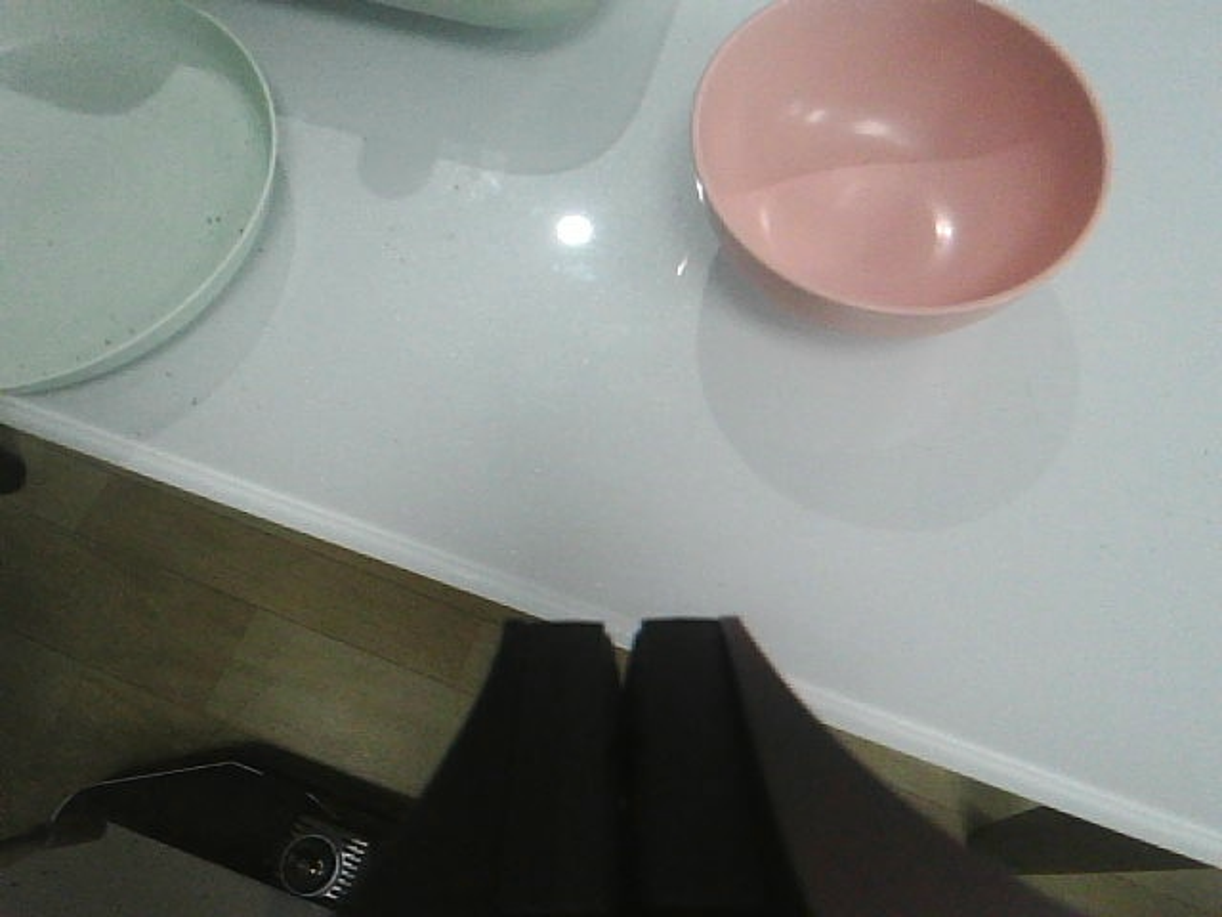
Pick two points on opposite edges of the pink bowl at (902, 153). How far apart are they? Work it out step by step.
Actual span ≈ 13.0 cm
Edge pixels: (695, 157), (1106, 157)
Span in pixels = 1106 − 695 = 411 px
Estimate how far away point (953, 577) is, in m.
0.31
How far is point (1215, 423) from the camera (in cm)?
33.1
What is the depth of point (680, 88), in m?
0.39
